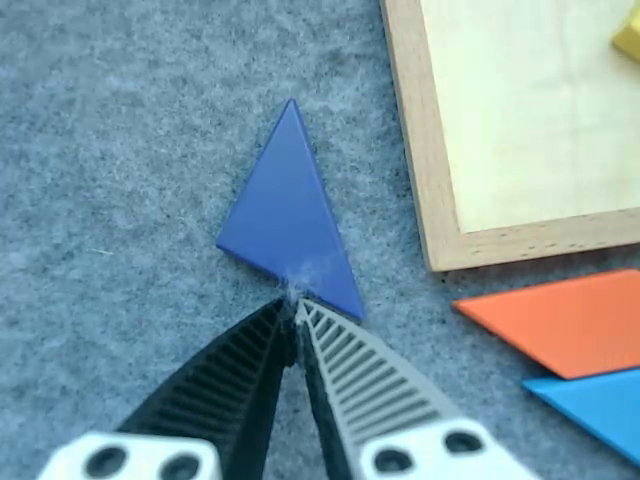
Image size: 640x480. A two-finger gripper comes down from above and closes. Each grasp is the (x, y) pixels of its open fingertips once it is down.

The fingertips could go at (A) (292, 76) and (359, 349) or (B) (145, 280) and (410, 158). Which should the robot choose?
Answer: A

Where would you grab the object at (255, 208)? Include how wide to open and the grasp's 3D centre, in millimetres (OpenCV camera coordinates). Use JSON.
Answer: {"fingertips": [[184, 255], [370, 195]], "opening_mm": 56, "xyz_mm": [-12, -4, 128]}

